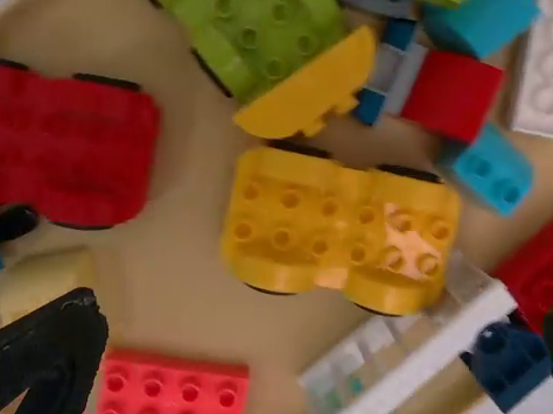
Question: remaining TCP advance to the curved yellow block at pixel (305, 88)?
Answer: 4 in

